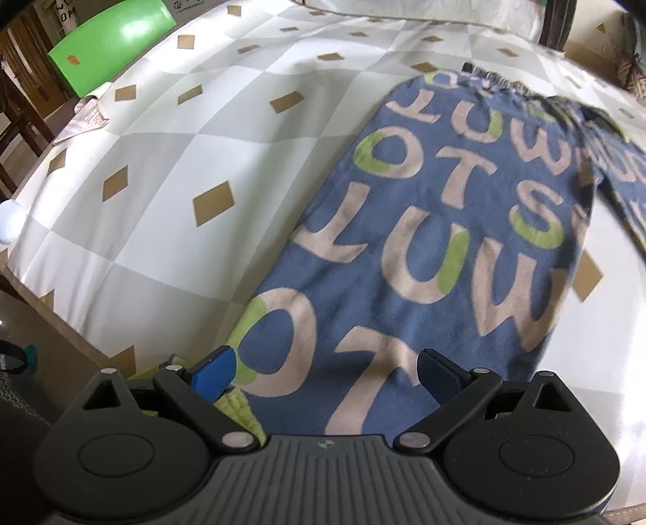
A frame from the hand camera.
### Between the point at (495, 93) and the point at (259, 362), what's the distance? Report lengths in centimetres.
40.4

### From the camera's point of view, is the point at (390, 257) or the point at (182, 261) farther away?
point at (182, 261)

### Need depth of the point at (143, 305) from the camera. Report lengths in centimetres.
23.6

